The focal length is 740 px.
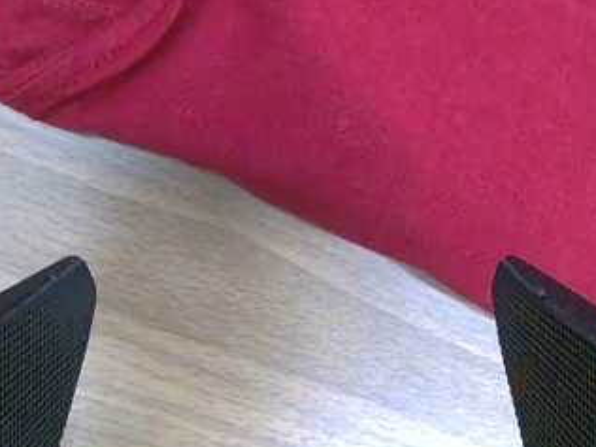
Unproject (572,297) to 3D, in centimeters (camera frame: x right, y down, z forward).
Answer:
(4.4, 1.2, 11.7)

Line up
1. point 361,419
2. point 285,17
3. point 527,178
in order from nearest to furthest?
point 285,17
point 527,178
point 361,419

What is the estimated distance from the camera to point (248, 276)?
21.7 centimetres

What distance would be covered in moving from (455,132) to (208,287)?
83 millimetres

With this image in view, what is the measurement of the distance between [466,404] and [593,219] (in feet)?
0.227

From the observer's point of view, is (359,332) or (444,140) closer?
(444,140)

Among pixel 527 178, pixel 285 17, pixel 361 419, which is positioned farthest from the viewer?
pixel 361 419

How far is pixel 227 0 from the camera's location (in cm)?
18.9

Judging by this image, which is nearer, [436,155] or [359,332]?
[436,155]

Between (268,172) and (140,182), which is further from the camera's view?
(140,182)

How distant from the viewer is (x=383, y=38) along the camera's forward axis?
0.624 ft

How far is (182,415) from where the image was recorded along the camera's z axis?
8.62 inches

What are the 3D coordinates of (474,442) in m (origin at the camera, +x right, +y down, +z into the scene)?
(0.055, 0.068, 0.233)

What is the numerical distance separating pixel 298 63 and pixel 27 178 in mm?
83

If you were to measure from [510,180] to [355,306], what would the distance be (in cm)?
5.9

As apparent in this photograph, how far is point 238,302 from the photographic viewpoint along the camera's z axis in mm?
218

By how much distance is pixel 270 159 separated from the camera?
0.616ft

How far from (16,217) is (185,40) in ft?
0.226

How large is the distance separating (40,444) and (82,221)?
0.305 ft

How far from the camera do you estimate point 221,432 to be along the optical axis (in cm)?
22.1

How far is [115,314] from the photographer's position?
21.3cm

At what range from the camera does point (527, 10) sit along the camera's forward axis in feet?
0.667

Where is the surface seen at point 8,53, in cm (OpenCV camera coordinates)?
(-7.4, -4.3, 18.8)
